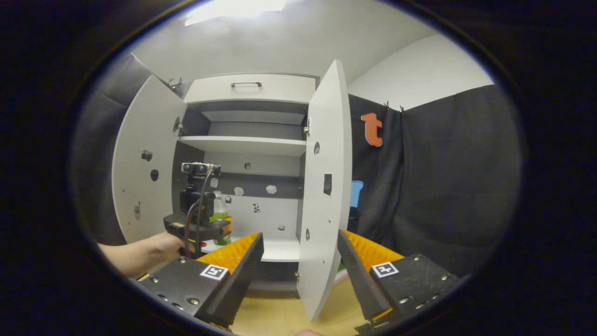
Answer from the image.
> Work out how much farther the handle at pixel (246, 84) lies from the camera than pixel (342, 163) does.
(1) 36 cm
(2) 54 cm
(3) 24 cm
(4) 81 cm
(3)
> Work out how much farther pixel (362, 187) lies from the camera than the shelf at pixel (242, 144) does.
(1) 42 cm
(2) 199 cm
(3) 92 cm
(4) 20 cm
(1)
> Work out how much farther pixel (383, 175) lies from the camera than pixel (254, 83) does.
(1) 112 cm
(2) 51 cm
(2)
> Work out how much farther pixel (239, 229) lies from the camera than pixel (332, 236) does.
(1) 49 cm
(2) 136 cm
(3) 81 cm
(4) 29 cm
(1)
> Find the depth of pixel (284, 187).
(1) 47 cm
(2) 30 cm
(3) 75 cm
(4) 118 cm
(3)
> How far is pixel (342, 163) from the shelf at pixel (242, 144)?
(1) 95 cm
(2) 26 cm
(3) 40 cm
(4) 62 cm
(3)
